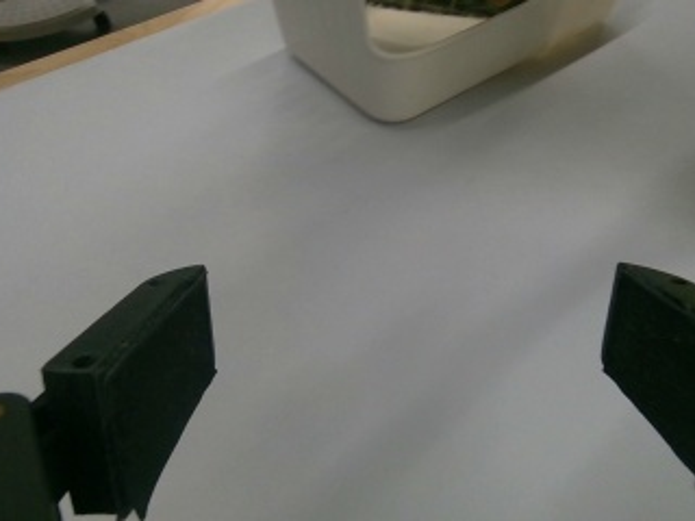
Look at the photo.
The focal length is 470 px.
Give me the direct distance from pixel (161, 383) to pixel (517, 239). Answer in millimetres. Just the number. 188
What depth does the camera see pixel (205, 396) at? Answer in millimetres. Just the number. 188
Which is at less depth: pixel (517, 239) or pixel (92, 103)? pixel (517, 239)
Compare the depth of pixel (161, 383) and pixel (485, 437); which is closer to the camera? pixel (161, 383)
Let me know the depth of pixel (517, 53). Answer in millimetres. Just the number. 292
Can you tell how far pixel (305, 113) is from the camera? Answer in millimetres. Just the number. 294
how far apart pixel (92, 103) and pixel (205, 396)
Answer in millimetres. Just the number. 232
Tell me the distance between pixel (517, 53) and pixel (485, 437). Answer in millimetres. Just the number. 236
